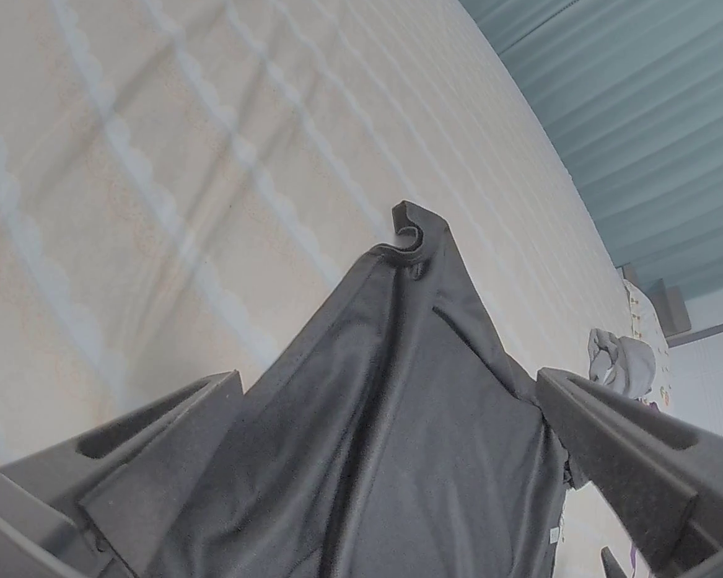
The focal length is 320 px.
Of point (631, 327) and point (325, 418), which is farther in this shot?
point (631, 327)

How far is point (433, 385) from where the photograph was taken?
0.917ft

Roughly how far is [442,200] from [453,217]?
0.081 feet

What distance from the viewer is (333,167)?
267 millimetres

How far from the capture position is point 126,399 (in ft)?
0.47

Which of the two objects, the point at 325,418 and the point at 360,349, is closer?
the point at 325,418

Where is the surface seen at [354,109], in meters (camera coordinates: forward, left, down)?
(0.303, 0.010, -0.188)

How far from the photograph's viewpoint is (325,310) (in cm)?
22.9

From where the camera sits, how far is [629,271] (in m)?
1.43

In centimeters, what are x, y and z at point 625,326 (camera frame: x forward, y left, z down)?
(97.5, -96.2, 18.3)

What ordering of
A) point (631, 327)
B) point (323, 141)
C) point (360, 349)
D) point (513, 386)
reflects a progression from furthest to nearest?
point (631, 327)
point (513, 386)
point (323, 141)
point (360, 349)

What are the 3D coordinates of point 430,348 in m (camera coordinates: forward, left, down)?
(0.289, -0.062, 0.055)

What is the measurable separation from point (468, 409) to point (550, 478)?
21.7cm

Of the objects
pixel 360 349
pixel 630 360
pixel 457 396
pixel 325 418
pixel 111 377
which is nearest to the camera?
pixel 111 377

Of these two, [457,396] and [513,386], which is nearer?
[457,396]

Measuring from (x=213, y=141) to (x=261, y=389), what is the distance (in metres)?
0.17

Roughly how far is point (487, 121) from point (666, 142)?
1.21 metres

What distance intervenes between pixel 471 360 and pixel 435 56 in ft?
1.80

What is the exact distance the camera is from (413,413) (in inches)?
10.14

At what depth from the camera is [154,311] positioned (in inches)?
6.40

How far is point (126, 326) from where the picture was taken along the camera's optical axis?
0.15 metres

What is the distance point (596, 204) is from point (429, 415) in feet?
5.32

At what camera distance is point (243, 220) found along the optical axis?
0.676ft
